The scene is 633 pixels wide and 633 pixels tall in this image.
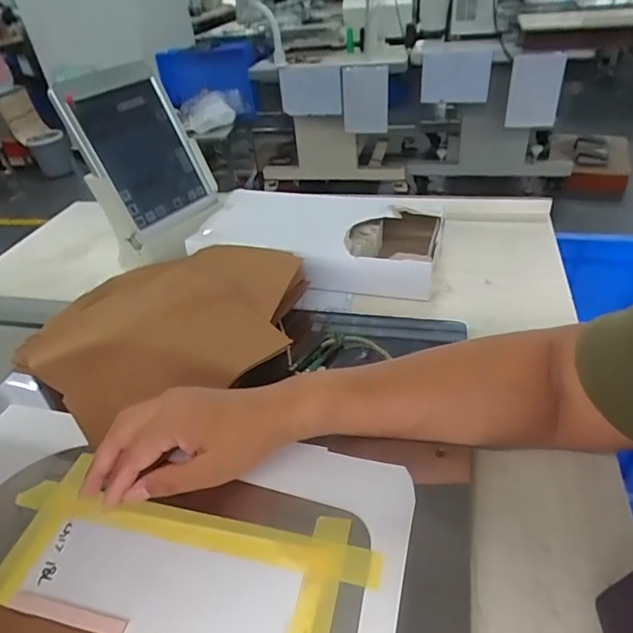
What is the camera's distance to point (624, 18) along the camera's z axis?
2.12m

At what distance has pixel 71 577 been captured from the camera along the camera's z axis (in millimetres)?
330

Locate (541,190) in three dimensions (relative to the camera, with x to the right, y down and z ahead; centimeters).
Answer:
(120.6, -67.4, 260.0)

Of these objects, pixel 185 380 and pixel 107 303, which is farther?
pixel 107 303

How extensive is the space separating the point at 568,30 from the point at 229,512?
8.110 ft

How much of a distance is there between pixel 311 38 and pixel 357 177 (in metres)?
0.76

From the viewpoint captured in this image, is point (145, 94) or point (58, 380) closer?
point (58, 380)

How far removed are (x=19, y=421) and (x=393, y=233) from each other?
0.49m

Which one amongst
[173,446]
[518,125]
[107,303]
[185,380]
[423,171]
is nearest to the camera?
[173,446]

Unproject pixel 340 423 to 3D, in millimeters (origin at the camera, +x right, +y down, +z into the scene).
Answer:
(18, 80, 362)

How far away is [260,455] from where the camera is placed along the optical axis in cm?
34.5

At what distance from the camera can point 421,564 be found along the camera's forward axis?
44.8 centimetres

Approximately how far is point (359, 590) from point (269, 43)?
2.79m

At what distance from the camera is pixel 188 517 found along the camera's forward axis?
35.6 centimetres

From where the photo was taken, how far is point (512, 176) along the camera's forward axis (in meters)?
2.52

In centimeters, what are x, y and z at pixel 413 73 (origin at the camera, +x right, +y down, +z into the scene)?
(47.8, -119.8, 238.9)

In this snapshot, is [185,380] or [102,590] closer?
[102,590]

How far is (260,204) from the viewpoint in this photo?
72.6 cm

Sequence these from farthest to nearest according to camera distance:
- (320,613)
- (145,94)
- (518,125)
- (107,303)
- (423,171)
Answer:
(423,171)
(518,125)
(145,94)
(107,303)
(320,613)

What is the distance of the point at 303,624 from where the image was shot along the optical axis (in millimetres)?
295

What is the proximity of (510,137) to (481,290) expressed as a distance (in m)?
2.08

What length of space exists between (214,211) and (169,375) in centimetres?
34.2

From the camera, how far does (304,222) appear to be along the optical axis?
748 mm
